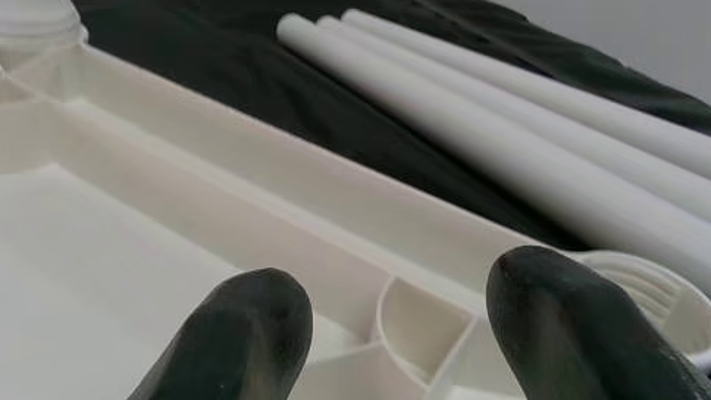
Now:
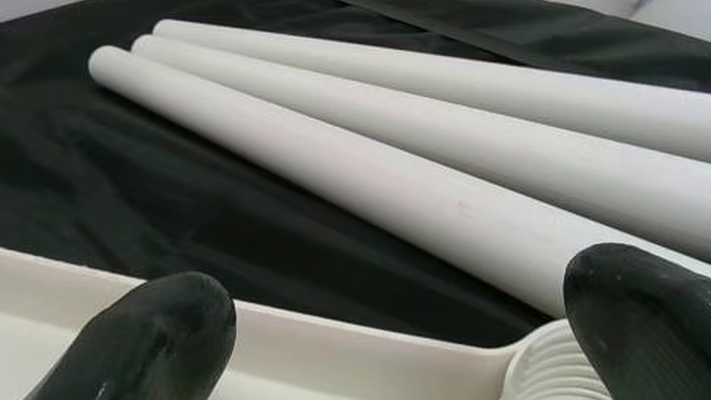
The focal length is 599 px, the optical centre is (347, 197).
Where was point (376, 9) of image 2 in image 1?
[513, 51]
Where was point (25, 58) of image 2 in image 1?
[232, 12]
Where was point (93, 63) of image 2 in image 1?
[281, 25]
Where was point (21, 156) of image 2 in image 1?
[227, 71]
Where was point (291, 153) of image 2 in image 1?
[432, 118]
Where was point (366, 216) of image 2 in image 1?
[479, 174]
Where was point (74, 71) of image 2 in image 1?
[268, 29]
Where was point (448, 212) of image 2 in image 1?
[545, 180]
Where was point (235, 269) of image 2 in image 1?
hidden
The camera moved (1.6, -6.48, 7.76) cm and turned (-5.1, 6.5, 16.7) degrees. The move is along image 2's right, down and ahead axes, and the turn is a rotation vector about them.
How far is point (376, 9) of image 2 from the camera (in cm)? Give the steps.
Same point in image 1: (513, 51)
Lens distortion: small
Without the rotation = (513, 51) rotated by (5.1, -6.5, -16.7) degrees = (390, -35)
Shift in y = -35 - 9 = -44 px
Pixels from centre = -35 - 197 = -232 px
Depth = (focal length · move down - pixels from centre · move ahead) / shift = (599 · (-6.48) - (-232) · 7.76) / (-44) = (-3881.52 - (-1800.32)) / (-44) = -2081.2 / (-44) = 47.3 cm
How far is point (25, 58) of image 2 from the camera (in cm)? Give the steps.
Same point in image 1: (232, 12)
Lens distortion: small
Without the rotation = (232, 12) rotated by (5.1, -6.5, -16.7) degrees = (96, -1)
Shift in x = 96 - 25 = 71 px
Pixels from centre = 96 - 347 = -251 px
Depth = (focal length · move right - pixels from centre · move ahead) / shift = (599 · 1.6 - (-251) · 7.76) / 71 = (958.4 - (-1947.76)) / 71 = 2906.16 / 71 = 40.9 cm
